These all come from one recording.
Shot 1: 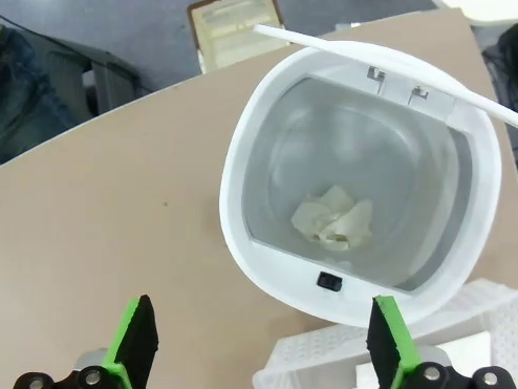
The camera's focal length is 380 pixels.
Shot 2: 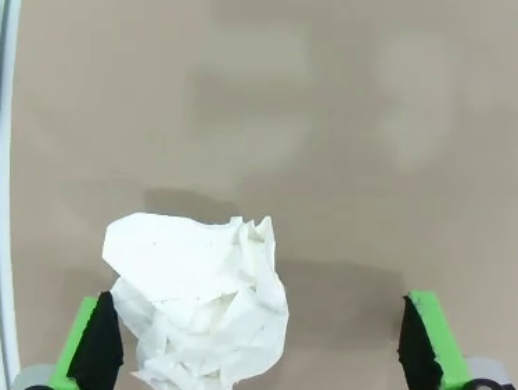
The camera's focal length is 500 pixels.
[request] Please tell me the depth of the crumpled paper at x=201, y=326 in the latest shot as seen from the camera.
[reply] approx. 5.0 inches
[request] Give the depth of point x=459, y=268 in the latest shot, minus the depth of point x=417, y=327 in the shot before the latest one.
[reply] -3.5 inches
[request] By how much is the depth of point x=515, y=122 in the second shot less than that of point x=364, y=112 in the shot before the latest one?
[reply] 6.0 inches
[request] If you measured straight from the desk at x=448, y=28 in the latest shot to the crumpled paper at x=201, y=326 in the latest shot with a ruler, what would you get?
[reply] approx. 4.2 inches
